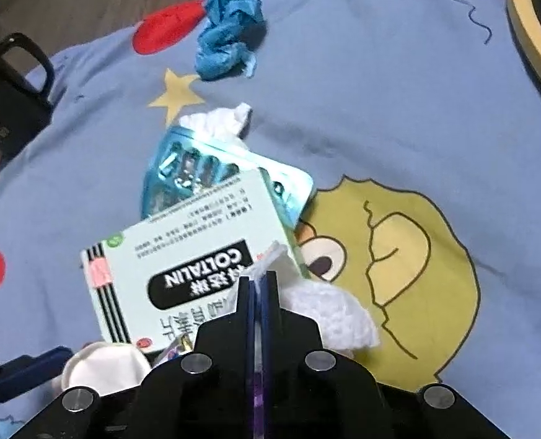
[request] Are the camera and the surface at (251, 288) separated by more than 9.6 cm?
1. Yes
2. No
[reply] 1. Yes
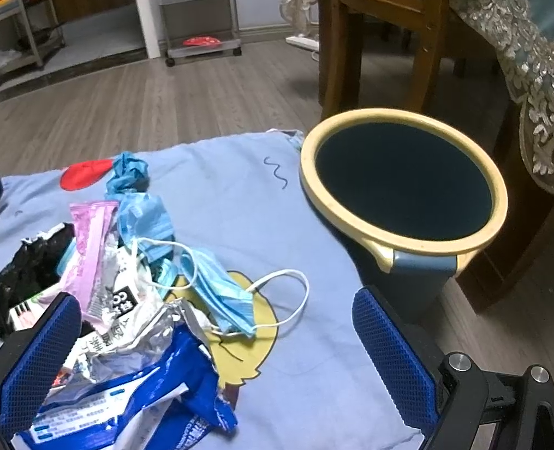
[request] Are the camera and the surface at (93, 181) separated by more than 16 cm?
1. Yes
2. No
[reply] 1. Yes
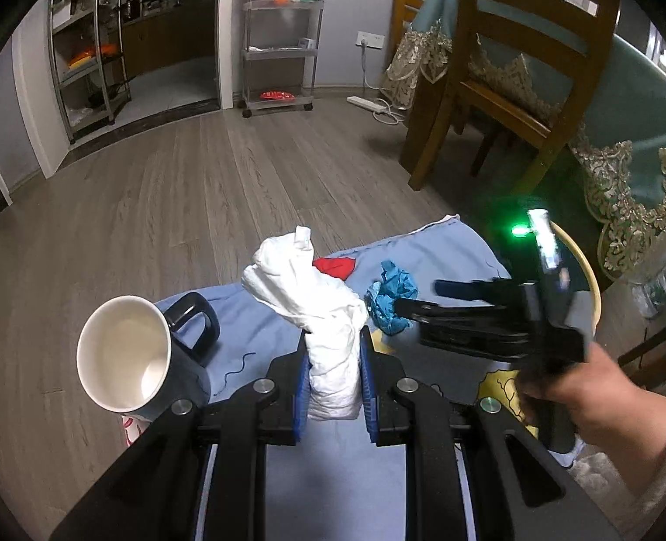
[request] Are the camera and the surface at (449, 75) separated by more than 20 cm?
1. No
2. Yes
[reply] 2. Yes
